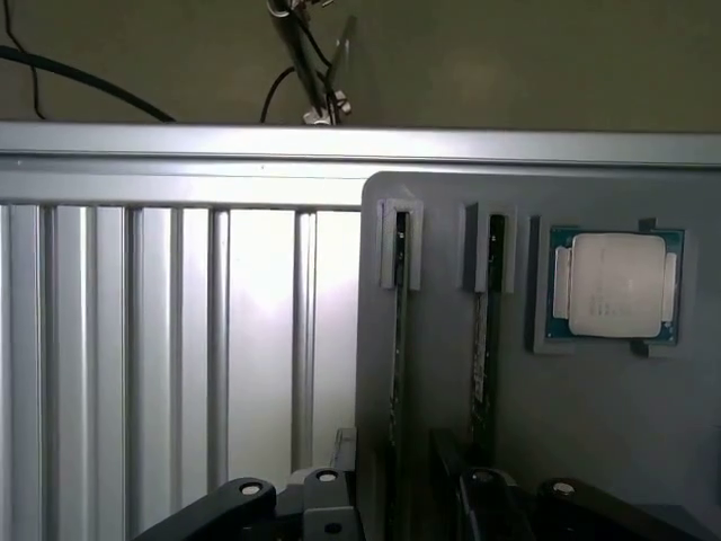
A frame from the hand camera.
The side of the image the ram must move toward to reach the grey holder at [610, 428] is the right.
If the robot picked up the ram, it would carry it to the processor by moving it to the right in the frame.
Sliding the ram over to the grey holder at [610, 428] would move it in the image in this vertical direction: down.
The answer for where the grey holder at [610, 428] is vertically in the image relative to the processor is down.
